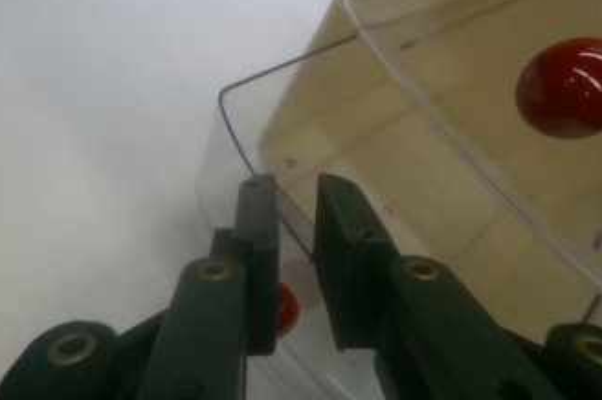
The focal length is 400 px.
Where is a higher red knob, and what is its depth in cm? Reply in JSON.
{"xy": [579, 85], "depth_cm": 6.7}
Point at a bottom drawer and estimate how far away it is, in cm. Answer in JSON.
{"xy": [386, 164], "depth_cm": 21.9}
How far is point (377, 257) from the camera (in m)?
0.07
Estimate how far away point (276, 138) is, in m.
0.20
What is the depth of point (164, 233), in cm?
17.9
